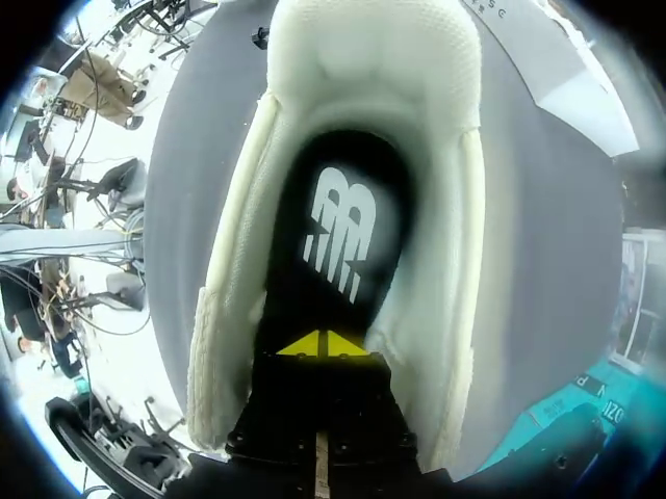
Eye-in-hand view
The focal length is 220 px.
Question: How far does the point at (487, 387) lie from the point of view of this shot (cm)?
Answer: Roughly 12.8 centimeters.

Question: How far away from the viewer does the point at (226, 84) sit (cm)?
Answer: Roughly 13.6 centimeters.

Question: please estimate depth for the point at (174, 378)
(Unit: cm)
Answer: Roughly 15.9 centimeters.

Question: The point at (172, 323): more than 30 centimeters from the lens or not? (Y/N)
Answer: N.

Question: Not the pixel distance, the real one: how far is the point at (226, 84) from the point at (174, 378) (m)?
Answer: Roughly 0.288 meters.

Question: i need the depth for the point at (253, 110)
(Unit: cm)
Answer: Roughly 13.5 centimeters.

